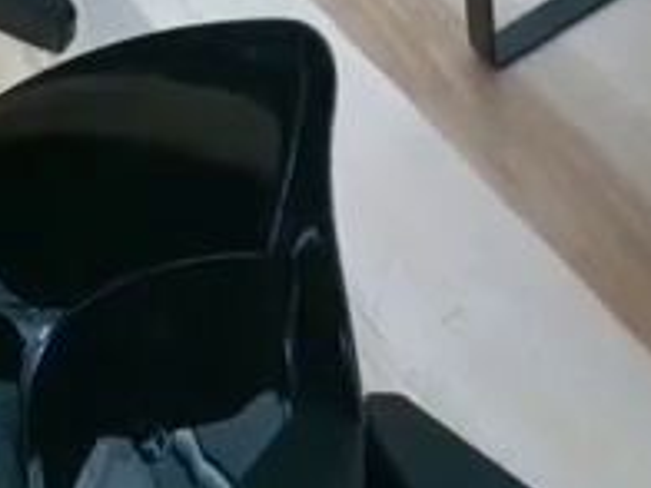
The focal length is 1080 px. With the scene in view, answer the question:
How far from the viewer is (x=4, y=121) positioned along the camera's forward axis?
13.7 centimetres

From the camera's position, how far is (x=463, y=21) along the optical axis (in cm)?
31.1

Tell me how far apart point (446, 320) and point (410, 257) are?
0.067 ft

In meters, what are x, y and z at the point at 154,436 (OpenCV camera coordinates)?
(-0.021, 0.024, 0.133)

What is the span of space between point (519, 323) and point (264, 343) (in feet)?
0.453

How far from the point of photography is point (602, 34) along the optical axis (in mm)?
299

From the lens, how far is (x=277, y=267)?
127 millimetres

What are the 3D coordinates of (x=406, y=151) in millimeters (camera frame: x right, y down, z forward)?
(21, -25, 290)

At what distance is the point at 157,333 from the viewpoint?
0.442ft

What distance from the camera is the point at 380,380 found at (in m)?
0.256

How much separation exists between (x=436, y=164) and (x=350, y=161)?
23 mm

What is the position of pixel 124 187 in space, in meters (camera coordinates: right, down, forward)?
(-0.025, -0.007, 0.135)

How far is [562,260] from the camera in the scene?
0.865ft

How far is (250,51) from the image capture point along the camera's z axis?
0.127 metres

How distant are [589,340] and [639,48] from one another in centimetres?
8.9

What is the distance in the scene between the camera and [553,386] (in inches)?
9.71

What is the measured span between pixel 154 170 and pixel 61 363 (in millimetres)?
28

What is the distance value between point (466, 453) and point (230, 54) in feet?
0.191
